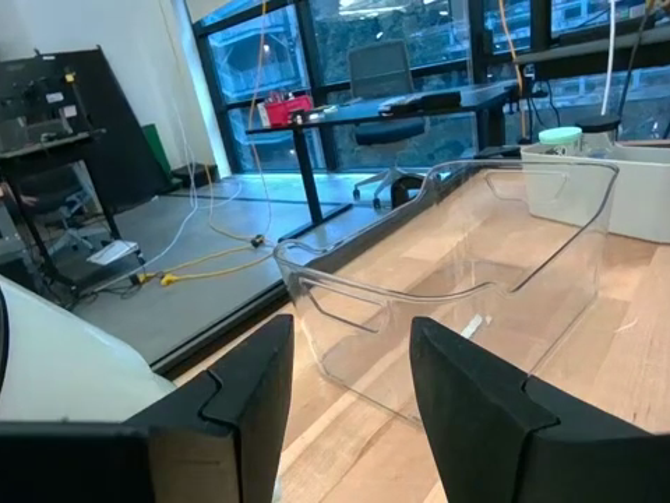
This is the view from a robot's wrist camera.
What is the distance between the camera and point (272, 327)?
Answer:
9.5 cm.
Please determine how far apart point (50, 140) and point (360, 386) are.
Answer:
328.2 cm.
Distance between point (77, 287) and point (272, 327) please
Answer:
337.0 cm.
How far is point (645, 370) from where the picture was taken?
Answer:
31.1 cm.
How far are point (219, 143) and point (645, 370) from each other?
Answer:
507.7 cm.
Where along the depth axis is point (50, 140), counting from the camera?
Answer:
288.2 cm.
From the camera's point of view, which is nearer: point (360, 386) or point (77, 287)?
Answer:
Point (360, 386).
